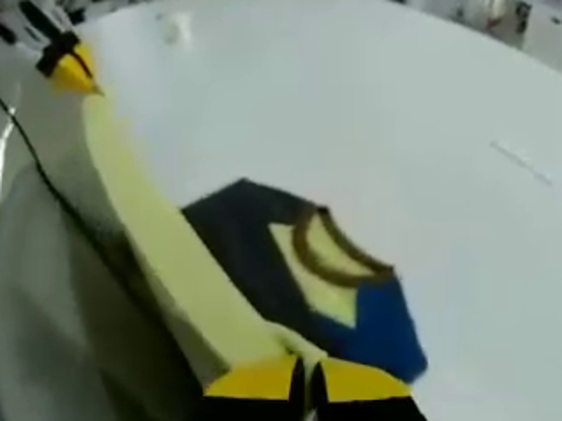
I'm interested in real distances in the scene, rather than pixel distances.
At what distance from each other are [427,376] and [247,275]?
0.699 feet

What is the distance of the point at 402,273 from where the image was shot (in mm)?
395

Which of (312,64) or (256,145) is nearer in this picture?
(256,145)

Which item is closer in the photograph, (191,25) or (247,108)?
(247,108)

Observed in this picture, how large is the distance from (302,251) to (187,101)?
1.449ft

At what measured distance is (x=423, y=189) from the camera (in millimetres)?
493

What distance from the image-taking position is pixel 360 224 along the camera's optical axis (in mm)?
453

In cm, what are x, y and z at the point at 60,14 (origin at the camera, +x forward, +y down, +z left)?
(30.6, -20.2, 23.7)

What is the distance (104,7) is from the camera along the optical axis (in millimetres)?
4013

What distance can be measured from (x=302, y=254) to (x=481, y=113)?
1.619 ft

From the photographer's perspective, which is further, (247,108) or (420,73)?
(420,73)

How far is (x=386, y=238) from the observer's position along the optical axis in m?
0.435

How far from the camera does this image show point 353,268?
1.317 feet

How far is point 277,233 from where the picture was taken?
17.47 inches

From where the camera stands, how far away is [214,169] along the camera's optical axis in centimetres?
54.3

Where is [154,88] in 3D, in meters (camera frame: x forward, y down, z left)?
(0.769, -0.266, 0.285)

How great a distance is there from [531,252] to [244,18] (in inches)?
43.64

